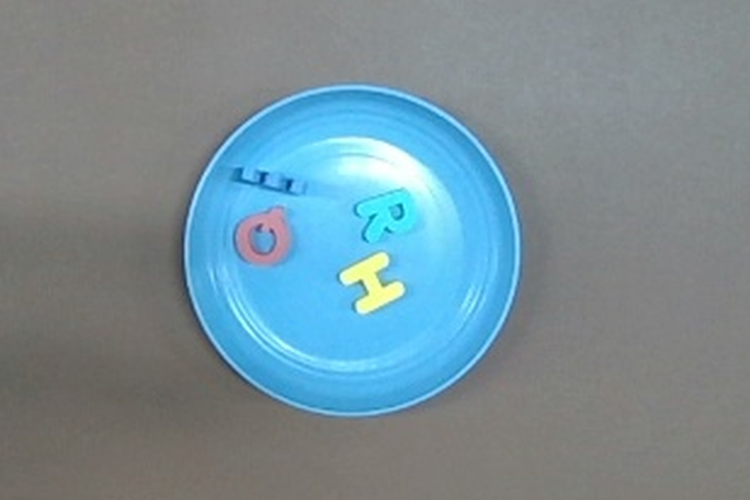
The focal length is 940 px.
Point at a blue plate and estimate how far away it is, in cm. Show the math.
Location: (350, 226)
Opposite edges: (185, 250), (518, 250)
Span in pixels = 518 - 185 = 333 px
Real span ≈ 19.7 cm
Depth = focal length · real span / span in pixels = 940 · 19.7 / 333 = 55.6 cm
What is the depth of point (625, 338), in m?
0.574
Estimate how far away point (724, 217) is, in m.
0.558
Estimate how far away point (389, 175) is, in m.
0.562
